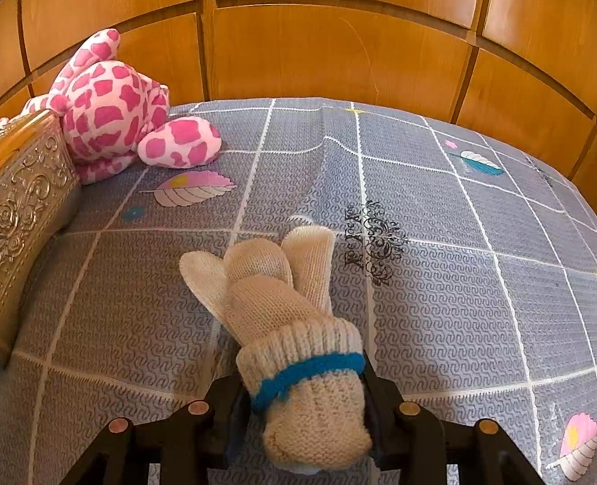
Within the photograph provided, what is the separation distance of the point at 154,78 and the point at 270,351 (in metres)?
0.448

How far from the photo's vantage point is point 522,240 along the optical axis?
190 millimetres

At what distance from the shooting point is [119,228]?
17.1 cm

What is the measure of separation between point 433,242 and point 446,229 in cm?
2.3

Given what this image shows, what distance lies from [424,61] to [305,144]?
260 mm

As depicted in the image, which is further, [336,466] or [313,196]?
[313,196]

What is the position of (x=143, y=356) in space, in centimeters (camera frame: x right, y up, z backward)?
(-7.7, -5.3, -11.2)

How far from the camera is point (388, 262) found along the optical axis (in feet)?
0.531

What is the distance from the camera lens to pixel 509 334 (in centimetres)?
12.8

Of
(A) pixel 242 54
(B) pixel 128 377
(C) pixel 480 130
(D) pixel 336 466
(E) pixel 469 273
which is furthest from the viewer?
(C) pixel 480 130

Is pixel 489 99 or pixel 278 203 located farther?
pixel 489 99

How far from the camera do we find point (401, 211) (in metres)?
0.197

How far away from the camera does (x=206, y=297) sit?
0.388 ft

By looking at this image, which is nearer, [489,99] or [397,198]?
[397,198]

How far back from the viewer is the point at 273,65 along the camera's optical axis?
1.112ft

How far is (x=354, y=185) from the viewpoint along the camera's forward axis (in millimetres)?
214

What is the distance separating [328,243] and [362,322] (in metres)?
0.045

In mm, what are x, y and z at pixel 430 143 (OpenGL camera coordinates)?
(154, 123, -286)

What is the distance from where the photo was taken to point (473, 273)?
16.0 cm

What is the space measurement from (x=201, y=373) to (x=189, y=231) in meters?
0.094

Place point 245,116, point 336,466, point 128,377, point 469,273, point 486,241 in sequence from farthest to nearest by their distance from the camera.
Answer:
point 245,116
point 486,241
point 469,273
point 128,377
point 336,466

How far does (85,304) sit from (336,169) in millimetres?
210

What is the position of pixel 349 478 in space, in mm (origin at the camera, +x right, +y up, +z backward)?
(21, -94, -79)
